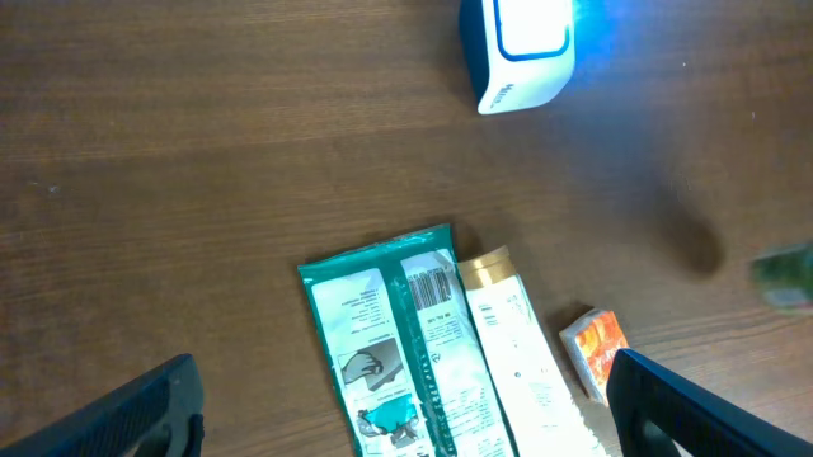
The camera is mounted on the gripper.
Q1. Estimate where the pale green packet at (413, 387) is relative to the camera in 3D, returning x, y, z in m with axes x right, y down, z forward.
A1. (0.004, 0.135, 0.351)

Q2. Please provide the camera-relative position of the barcode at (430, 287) as an (x, y, z) triple in m, using the convention x right, y down, z forward.
A2. (0.019, 0.052, 0.372)

